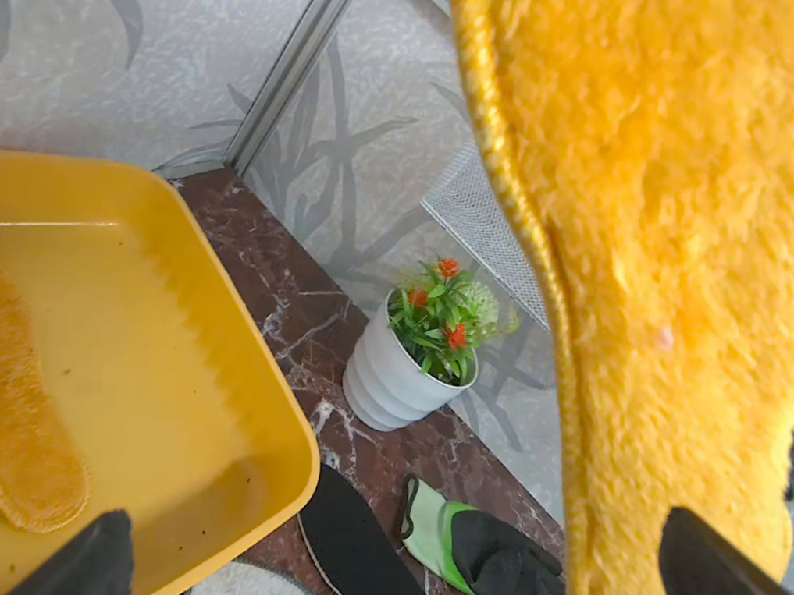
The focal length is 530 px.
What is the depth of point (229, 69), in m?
0.669
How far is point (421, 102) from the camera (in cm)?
69.7
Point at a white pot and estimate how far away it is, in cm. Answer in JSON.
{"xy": [394, 394], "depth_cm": 54.9}
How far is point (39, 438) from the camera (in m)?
0.366
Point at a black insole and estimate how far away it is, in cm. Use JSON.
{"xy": [352, 554], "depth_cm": 46.7}
